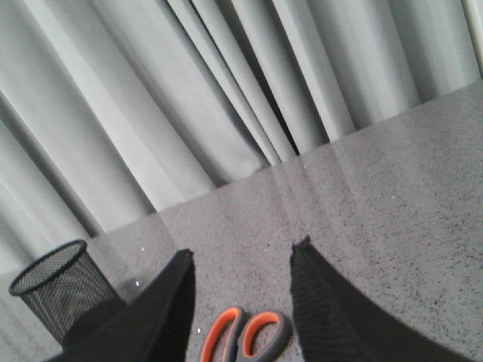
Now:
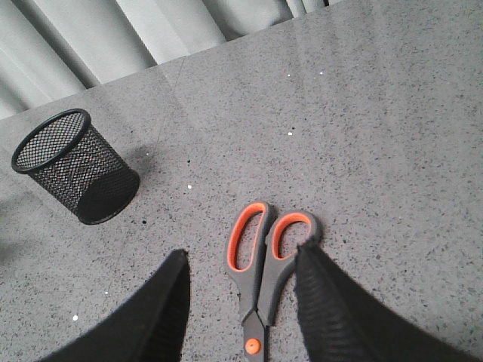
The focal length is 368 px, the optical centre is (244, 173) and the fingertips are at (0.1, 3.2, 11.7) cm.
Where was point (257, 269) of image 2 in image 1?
out of view
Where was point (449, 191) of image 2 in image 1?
[400, 279]
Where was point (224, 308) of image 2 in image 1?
out of view
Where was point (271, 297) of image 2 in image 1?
out of view
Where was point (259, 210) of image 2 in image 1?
[234, 315]
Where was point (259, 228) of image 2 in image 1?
[232, 330]
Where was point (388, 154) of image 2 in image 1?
[348, 256]
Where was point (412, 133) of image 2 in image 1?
[366, 237]
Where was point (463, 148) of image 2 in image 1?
[409, 243]
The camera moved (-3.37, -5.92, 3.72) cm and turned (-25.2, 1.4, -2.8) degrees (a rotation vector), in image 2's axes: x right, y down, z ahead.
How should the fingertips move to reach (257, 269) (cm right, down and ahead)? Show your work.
In image 1: out of view, so can't triangulate
Depth by eye ≈ 28.3 cm
Right of the camera = (x - centre x) × depth / focal length = (257 - 244) × 28.3 / 368 = 1.0 cm
Down from the camera = (y - centre y) × depth / focal length = (269 - 173) × 28.3 / 368 = 7.4 cm
From the fingertips = (right, down, depth) - fingertips = (1.0, 7.4, 28.3) - (0.1, 3.2, 11.7) = (0.9, 4.2, 16.6) cm
If I closed now, would that point be between the fingertips? no
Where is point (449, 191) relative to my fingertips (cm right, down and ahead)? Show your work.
In image 1: (400, 279)
Lens distortion: small
Without the rotation = (400, 279) rotated by (25.2, -1.4, 2.8) degrees = (384, 121)
Disparity in y = 121 - 191 = -70 px
Pixels from centre = 121 - 173 = -52 px
Depth = (focal length × move down - pixels from centre × move ahead) / disparity = (368 × (-5.92) - (-52) × 3.72) / (-70) = (-2178.56 - (-193.44)) / (-70) = -1985.12 / (-70) = 28.4 cm
Right of the camera ≈ 15.6 cm
Down from the camera ≈ 1.4 cm
From the fingertips = (right, down, depth) - fingertips = (15.6, 1.4, 28.4) - (0.1, 3.2, 11.7) = (15.5, -1.8, 16.7) cm
If I closed now, would that point be between the fingertips? no
